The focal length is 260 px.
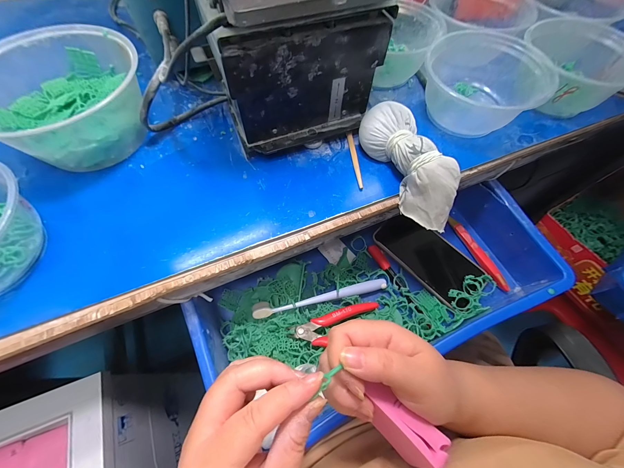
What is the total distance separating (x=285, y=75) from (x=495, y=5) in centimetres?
37.0

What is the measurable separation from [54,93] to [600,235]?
878mm

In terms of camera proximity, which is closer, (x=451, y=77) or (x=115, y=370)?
(x=451, y=77)

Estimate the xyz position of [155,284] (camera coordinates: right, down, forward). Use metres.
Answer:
(-0.142, 0.046, 0.238)

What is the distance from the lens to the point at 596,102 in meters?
0.316

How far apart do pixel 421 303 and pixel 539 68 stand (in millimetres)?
304

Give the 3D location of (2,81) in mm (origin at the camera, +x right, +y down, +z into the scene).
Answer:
(-326, -160, 276)

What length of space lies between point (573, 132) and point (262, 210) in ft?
1.315

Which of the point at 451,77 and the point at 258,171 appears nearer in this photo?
the point at 258,171

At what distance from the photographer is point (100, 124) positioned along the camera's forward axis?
0.927 feet

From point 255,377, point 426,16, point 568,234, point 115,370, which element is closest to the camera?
point 255,377

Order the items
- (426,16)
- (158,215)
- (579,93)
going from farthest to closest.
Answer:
1. (426,16)
2. (579,93)
3. (158,215)

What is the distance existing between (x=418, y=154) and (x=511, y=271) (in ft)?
0.846

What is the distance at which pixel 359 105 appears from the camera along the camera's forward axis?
0.307 meters

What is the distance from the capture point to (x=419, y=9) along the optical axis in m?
0.353

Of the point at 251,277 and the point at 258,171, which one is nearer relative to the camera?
the point at 258,171

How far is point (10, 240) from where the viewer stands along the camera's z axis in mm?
236

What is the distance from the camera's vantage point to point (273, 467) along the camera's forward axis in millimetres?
140

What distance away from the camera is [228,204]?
0.911 feet

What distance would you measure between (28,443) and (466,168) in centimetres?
63.3

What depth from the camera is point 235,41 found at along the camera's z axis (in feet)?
0.696

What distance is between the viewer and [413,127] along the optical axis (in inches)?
11.25

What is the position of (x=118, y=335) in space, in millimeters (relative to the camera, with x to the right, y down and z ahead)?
(-620, 325, 838)
